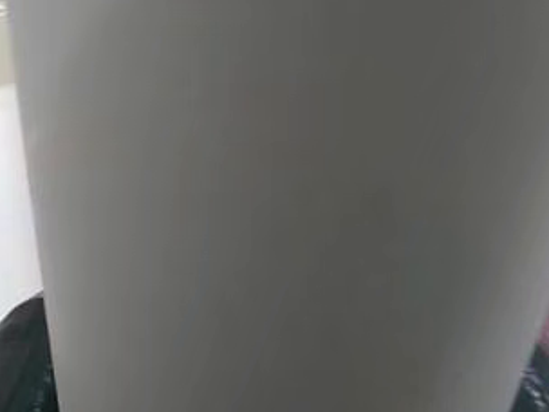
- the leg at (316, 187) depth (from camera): 58 millimetres.
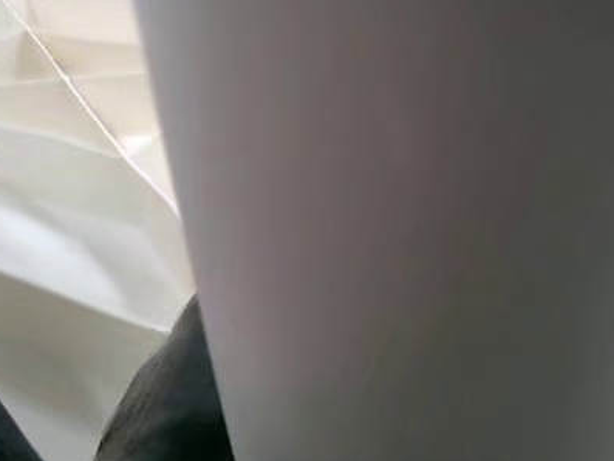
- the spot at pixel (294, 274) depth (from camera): 57 millimetres.
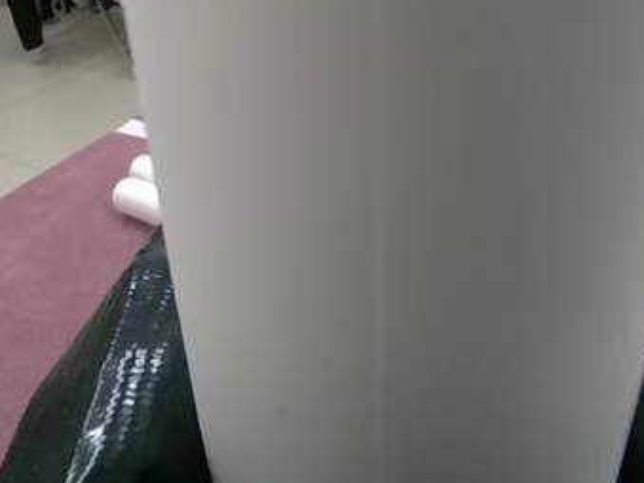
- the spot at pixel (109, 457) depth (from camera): 57 millimetres.
